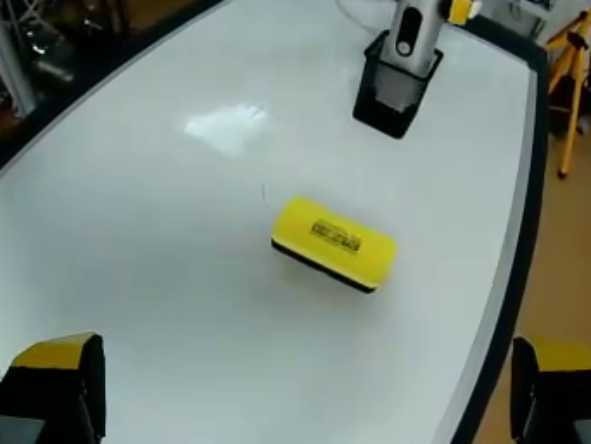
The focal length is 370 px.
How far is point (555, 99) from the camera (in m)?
1.630
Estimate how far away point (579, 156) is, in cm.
163.8
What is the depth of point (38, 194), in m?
0.345
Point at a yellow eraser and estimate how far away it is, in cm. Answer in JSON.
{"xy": [311, 235], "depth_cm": 32.3}
